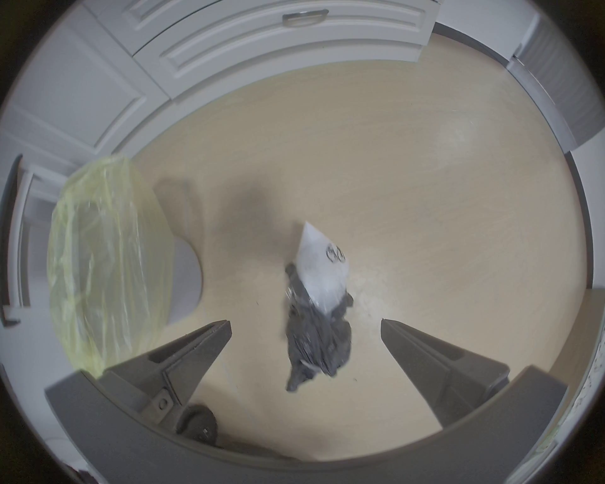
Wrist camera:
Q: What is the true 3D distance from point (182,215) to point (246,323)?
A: ~27.8 centimeters
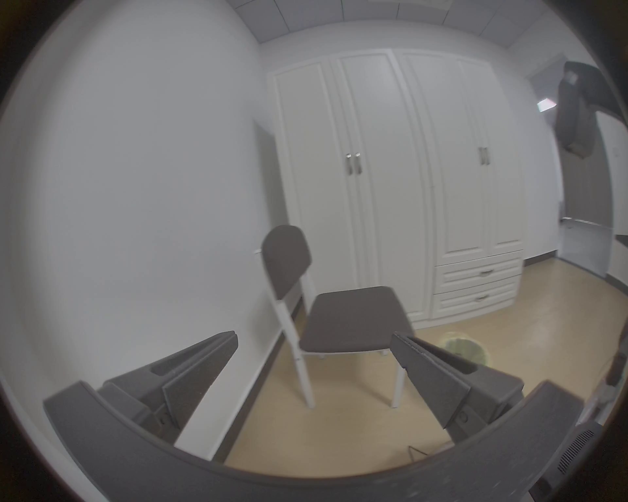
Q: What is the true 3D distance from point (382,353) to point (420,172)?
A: ~101.7 centimeters
